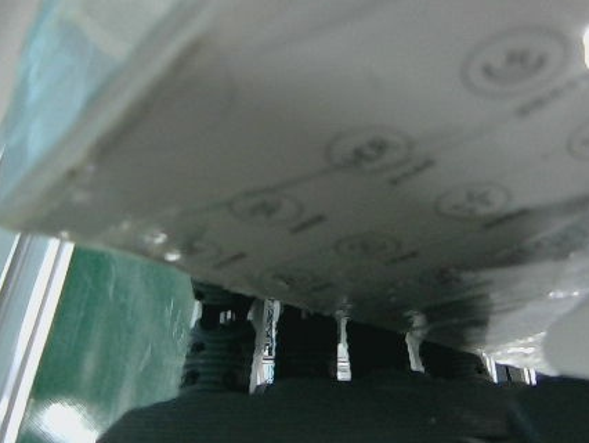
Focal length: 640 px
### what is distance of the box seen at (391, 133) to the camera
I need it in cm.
Close to 7.1 cm.

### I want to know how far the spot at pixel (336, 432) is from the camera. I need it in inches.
Looks like 3.3 in.

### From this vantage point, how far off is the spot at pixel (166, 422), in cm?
About 8.7 cm from the camera.

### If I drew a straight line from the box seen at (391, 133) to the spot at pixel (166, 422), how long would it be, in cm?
Approximately 4.8 cm.

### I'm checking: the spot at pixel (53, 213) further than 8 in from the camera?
No.

